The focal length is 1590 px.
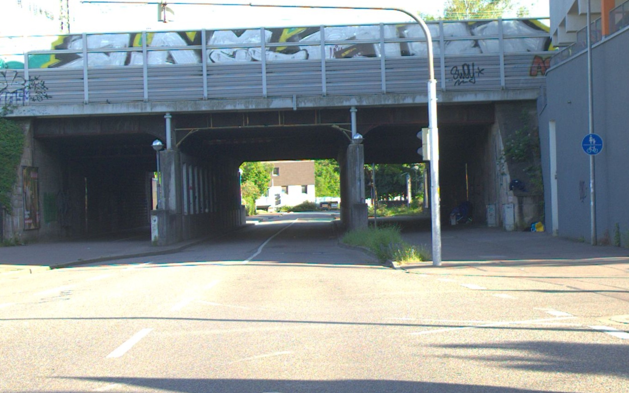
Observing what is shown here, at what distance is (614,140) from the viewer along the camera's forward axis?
43395mm

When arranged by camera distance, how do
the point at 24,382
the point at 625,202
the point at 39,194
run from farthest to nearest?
the point at 39,194
the point at 625,202
the point at 24,382

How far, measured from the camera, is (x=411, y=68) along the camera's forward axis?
6673cm

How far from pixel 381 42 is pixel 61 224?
1676 cm

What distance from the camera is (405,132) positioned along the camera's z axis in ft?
252

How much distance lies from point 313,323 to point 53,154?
52.1 metres

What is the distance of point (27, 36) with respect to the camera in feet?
220

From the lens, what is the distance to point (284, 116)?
68.6m

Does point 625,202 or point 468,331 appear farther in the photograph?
point 625,202

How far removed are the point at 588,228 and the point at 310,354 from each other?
3546cm

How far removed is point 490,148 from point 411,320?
59.4 meters

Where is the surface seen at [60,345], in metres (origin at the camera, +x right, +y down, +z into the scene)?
(-2.68, 1.56, 16.75)

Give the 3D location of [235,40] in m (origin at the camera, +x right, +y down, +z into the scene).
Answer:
(-3.33, -6.53, 66.93)

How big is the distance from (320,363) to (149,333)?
13.2ft

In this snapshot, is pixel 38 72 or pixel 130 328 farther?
pixel 38 72

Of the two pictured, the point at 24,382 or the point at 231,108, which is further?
the point at 231,108

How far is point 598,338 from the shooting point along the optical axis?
16.1 metres

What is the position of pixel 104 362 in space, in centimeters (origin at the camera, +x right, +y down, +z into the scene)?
(-195, 153, 1472)

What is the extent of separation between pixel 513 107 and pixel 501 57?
2.15m

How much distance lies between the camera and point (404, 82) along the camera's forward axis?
219ft

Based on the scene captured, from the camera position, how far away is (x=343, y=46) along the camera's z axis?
66.8 m

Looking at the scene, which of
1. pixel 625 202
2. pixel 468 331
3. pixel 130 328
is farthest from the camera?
pixel 625 202

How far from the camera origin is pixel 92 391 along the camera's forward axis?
12.5m
